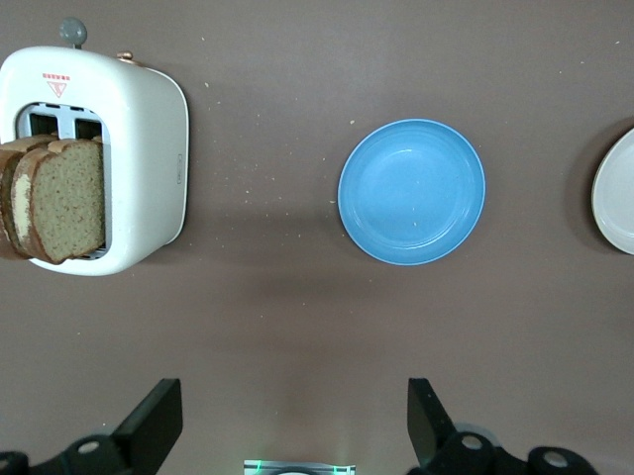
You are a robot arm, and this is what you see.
relative depth the point at x=295, y=37 wrt the point at x=138, y=185: 9.9cm
the point at x=266, y=365 compared to the point at x=475, y=23, nearer: the point at x=475, y=23
measured depth of the point at x=29, y=386: 62.7cm
camera-to-point at x=442, y=295 distance: 58.3cm
lens-to-point at x=543, y=438 distance: 65.8cm
estimated 3D distance, the point at x=266, y=365 to the point at x=442, y=295: 29.8cm
